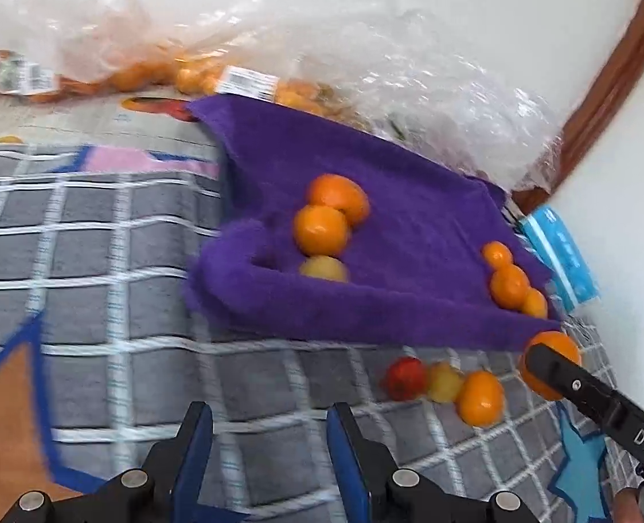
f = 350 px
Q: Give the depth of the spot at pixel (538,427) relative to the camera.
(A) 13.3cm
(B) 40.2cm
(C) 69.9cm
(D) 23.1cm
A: (D)
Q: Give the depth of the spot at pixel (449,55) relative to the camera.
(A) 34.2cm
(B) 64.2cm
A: (A)
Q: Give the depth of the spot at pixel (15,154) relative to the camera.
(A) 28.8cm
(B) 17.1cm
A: (B)
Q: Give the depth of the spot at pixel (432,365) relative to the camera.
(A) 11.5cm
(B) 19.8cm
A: (B)
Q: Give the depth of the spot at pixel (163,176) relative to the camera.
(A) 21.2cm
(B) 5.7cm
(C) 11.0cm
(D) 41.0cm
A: (A)
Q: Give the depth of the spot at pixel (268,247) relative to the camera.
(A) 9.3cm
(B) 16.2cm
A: (B)
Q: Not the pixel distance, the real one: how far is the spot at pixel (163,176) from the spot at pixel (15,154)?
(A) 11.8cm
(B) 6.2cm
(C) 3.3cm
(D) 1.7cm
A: (A)
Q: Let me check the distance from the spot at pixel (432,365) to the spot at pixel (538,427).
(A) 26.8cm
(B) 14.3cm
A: (B)
